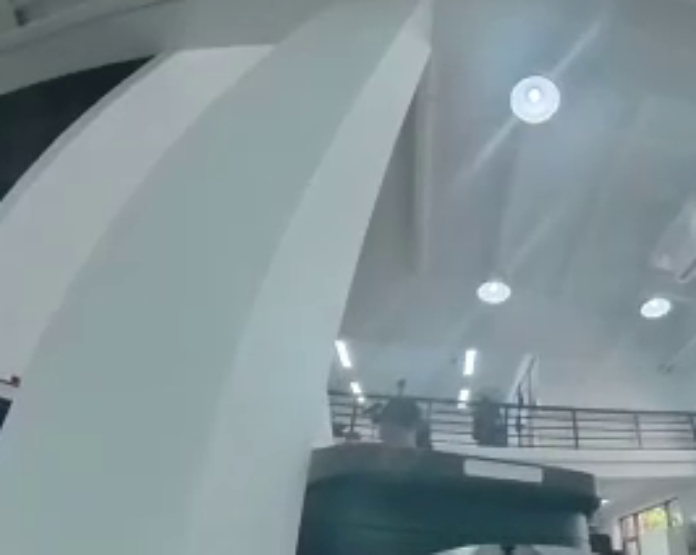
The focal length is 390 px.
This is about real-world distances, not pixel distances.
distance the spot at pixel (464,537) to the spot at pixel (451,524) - 2.8cm
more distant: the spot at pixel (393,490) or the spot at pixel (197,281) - the spot at pixel (393,490)
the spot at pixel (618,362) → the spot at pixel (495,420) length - 264.8cm
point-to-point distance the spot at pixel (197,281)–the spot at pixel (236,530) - 20.8cm
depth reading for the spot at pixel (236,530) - 29.5cm
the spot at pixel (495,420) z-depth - 574.9cm
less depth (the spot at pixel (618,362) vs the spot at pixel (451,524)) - the spot at pixel (451,524)
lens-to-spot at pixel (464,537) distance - 45.9cm
